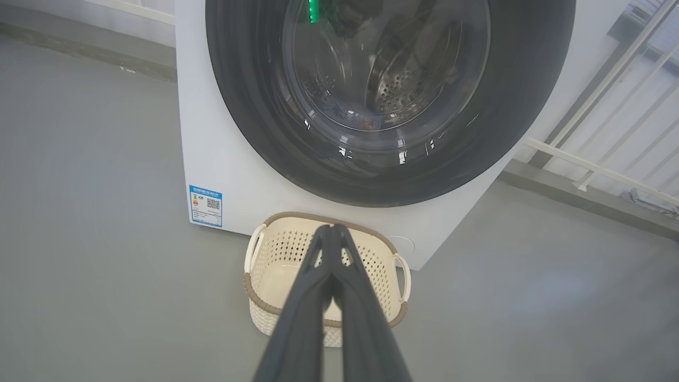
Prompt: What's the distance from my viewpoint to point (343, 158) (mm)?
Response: 428 millimetres

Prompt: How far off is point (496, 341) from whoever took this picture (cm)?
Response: 57.3 centimetres

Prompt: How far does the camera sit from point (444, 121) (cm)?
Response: 41.2 centimetres

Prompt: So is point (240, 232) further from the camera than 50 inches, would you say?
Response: no

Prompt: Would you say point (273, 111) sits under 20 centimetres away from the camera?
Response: no

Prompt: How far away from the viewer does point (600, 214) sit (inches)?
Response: 48.2 inches

